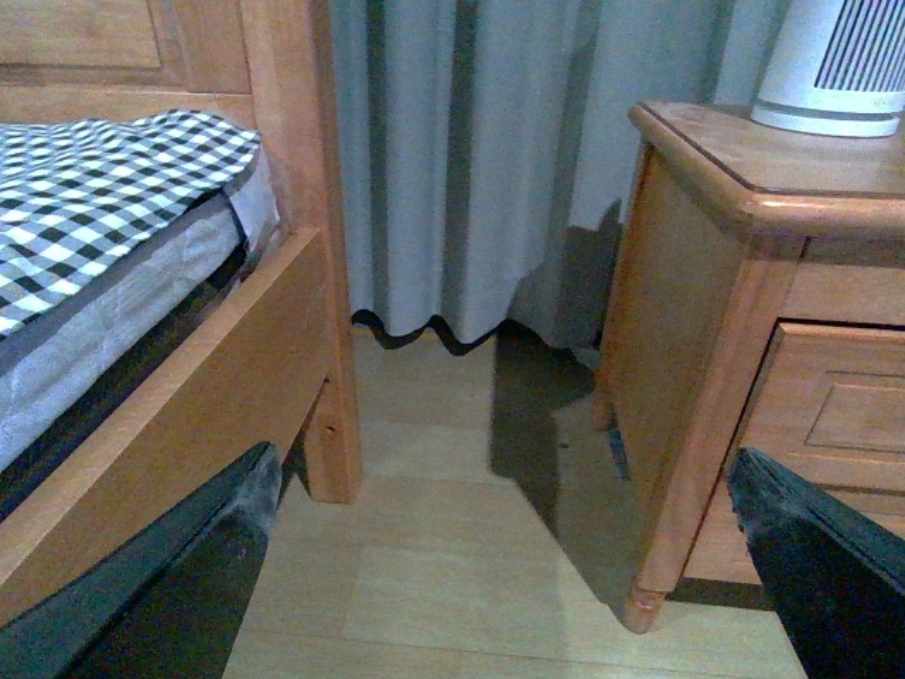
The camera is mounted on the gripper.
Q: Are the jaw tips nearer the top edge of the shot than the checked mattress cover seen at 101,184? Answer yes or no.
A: No
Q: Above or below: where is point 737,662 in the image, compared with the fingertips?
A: Below
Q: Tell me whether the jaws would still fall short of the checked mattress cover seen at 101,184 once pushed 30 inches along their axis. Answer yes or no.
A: No
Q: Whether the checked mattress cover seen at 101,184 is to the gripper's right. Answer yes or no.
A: No
